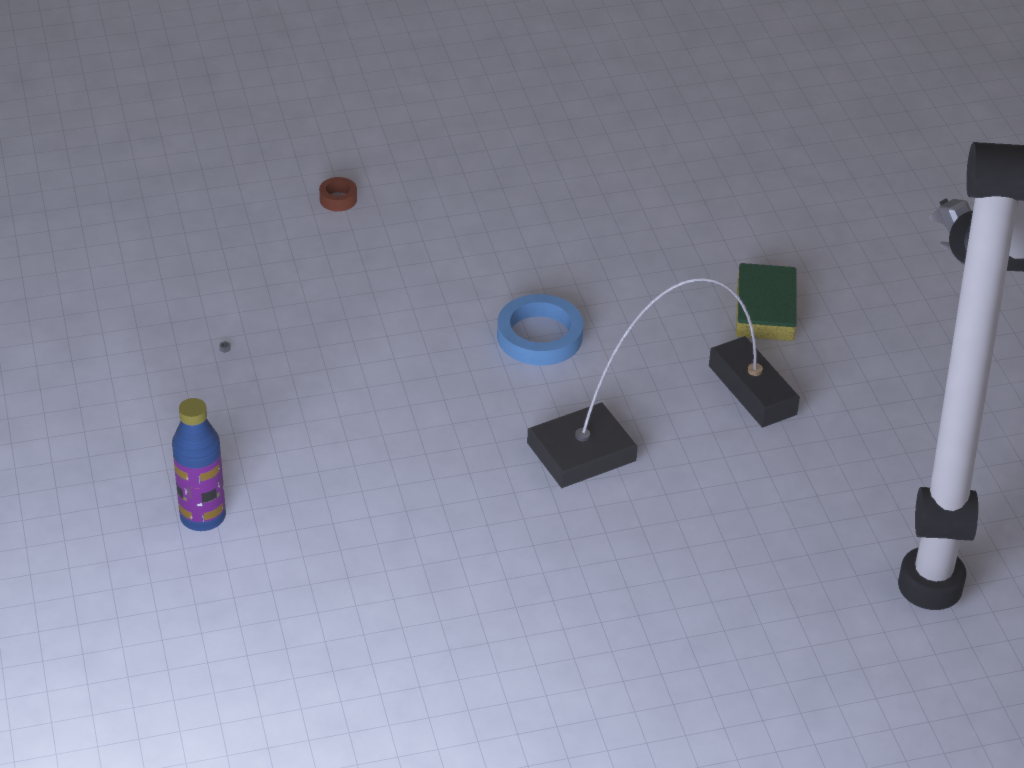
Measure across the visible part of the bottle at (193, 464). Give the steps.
True span ≈ 5.3 cm
Opposite edges: (174, 466), (221, 462)
Apparent span = √((221 - 174)² + (466 - 462)²) = 47 px
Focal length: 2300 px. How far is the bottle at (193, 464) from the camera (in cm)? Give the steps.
Distance from the camera = focal length · true span / apparent span = 2300 · 5.3 / 47 = 259.4 cm
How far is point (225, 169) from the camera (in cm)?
310.4
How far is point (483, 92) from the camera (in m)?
3.248
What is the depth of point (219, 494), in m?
2.593
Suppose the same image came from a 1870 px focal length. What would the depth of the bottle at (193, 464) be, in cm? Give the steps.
Distance from the camera = focal length · true span / apparent span = 1870 · 5.3 / 47 = 210.9 cm
